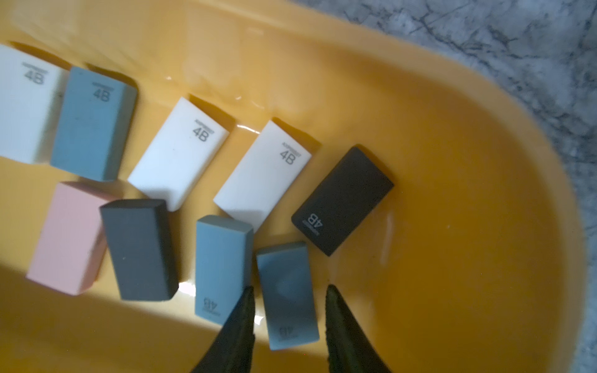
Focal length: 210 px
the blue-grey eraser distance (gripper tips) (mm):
5
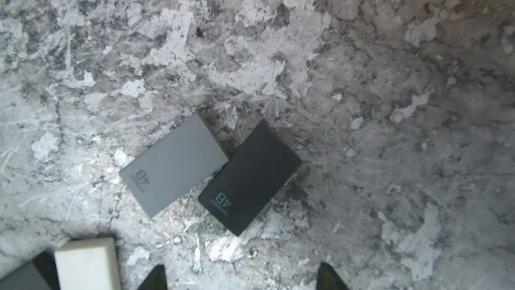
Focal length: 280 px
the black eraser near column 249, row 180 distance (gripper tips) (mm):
42
